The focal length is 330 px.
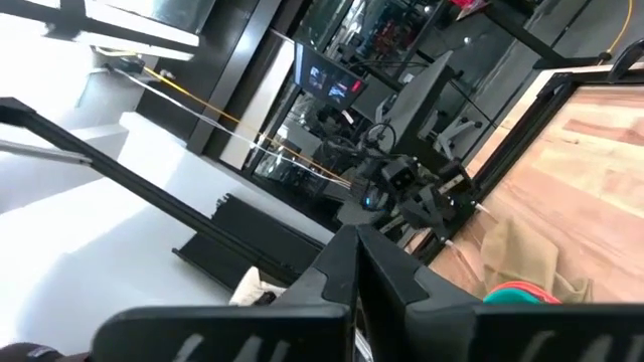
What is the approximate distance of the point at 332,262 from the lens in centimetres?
7.6

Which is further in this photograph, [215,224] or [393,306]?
[215,224]

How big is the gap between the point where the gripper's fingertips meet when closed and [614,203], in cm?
51.0

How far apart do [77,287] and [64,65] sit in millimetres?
1819

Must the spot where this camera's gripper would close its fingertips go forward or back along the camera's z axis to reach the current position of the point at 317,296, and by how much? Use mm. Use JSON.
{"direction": "back", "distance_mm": 48}

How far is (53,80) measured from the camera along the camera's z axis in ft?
8.376

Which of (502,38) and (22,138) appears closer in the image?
(22,138)

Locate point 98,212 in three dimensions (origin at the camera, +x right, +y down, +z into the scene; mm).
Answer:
(-2311, 310, 3244)

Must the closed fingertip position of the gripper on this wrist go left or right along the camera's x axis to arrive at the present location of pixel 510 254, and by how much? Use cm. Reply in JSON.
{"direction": "right", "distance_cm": 27.5}

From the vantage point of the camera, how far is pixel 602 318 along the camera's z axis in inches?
1.37

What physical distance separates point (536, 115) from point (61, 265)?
351.5cm

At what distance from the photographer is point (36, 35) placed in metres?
1.308

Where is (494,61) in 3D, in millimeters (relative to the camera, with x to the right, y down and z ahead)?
(1860, -1340, 3606)

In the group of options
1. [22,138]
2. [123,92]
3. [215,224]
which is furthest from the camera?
[123,92]

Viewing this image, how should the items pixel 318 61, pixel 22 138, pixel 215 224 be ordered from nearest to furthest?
pixel 215 224 < pixel 318 61 < pixel 22 138

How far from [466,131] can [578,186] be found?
3043 mm

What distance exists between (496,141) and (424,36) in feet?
10.846

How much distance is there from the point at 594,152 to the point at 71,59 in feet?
11.129

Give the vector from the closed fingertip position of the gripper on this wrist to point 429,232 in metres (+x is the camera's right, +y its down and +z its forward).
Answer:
(0.252, 0.113, 0.734)

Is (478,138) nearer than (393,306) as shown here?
No

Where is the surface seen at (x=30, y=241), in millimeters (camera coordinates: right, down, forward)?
(-2540, 513, 2753)

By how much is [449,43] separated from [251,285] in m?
3.340

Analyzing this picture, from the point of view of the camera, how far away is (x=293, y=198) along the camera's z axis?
14.344 ft

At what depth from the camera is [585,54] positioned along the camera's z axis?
7.480 feet

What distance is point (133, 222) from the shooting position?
336.7 cm

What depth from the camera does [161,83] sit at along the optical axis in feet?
11.987

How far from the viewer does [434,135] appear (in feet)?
11.747
